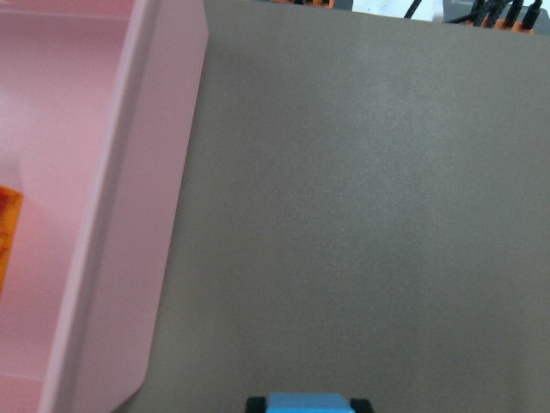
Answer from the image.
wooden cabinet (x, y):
no wooden cabinet in view
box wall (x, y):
(162, 215)
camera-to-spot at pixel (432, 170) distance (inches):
9.4
